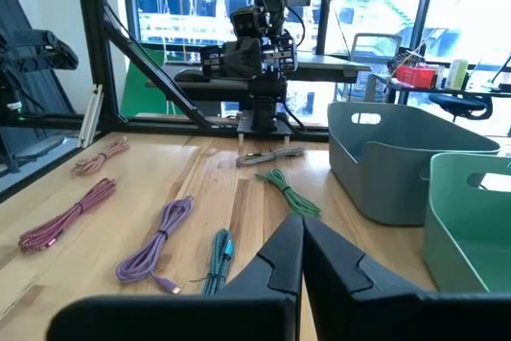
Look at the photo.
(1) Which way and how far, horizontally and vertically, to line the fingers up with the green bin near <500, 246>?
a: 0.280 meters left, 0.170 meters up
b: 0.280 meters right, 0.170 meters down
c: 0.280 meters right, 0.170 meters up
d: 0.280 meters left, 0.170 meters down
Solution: b
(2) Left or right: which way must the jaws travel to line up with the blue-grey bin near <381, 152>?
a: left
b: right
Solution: b
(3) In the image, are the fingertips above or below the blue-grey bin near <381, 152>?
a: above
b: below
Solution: b
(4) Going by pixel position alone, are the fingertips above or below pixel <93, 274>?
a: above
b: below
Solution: a
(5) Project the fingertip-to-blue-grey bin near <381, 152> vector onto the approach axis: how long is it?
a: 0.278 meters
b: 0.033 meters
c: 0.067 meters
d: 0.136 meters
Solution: a
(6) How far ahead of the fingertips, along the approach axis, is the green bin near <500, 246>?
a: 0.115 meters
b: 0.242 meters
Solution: b
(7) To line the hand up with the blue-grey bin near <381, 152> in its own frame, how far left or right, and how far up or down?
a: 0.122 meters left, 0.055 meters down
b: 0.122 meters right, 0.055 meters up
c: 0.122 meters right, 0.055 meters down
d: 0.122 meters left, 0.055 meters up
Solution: c
